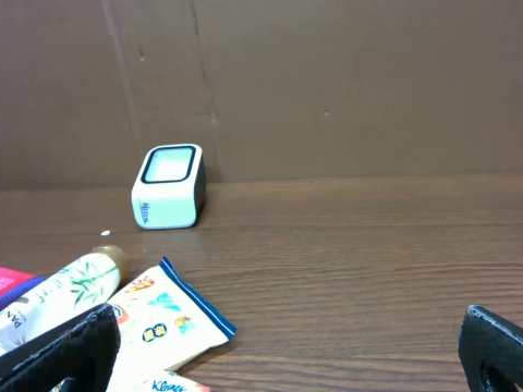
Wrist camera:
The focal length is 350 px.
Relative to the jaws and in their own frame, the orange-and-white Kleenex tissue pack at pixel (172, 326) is 3.8 inches left, 6.0 inches down and 5.9 inches forward.
